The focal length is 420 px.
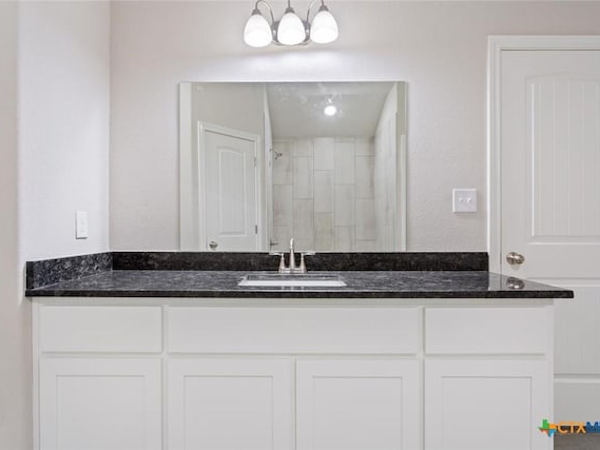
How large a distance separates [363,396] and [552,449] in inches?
25.5

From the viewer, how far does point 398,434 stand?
4.60 ft

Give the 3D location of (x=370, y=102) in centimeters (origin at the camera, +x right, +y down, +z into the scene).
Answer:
(34, -58, 203)

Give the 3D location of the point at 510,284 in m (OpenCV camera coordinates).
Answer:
(0.77, 0.22, 1.57)

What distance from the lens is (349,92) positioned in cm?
203

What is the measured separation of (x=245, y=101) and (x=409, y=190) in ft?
2.96

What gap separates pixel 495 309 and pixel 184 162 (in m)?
1.48

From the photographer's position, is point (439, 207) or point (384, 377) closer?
point (384, 377)

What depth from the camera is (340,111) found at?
2032mm

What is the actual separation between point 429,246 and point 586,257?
2.44 feet

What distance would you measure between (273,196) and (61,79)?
39.2 inches

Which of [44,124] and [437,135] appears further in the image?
[437,135]

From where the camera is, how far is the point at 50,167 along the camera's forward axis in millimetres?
1532

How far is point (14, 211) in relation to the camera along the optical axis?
136 cm

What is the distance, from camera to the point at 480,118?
2.04 m

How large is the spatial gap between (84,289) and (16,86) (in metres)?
0.70

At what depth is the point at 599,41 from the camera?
6.64 ft

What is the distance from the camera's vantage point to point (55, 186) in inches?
61.6

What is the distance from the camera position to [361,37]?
2.04m

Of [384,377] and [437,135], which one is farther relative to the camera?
[437,135]

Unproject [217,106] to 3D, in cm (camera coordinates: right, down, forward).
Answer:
(-40, -57, 204)
